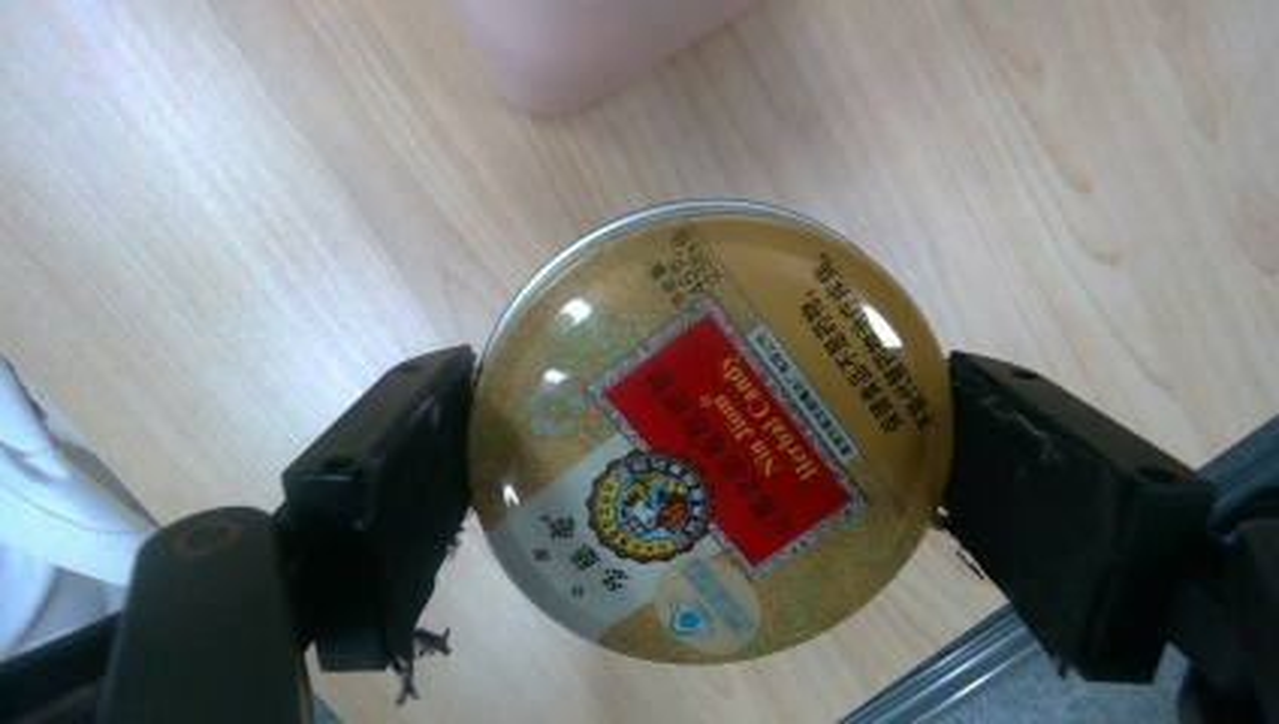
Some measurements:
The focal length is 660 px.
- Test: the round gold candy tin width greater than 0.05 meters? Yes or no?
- Yes
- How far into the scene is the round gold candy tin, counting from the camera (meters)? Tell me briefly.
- The round gold candy tin sits about 0.086 meters away.
